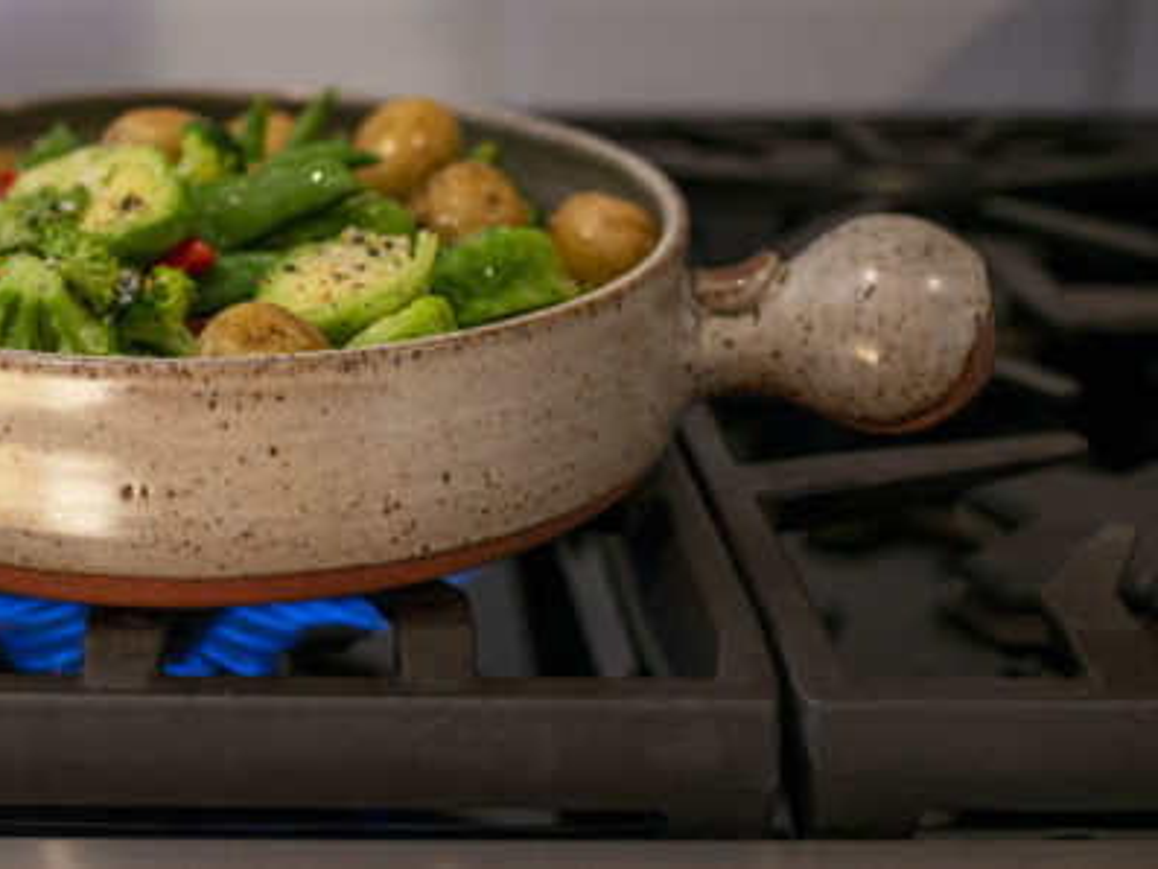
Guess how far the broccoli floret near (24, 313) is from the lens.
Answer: Approx. 0.724 m
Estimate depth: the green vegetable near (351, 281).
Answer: Approx. 0.765 m
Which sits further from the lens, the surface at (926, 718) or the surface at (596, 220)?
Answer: The surface at (596, 220)
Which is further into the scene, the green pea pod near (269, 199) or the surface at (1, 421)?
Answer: The green pea pod near (269, 199)
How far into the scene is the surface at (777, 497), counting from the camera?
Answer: Approx. 0.789 m
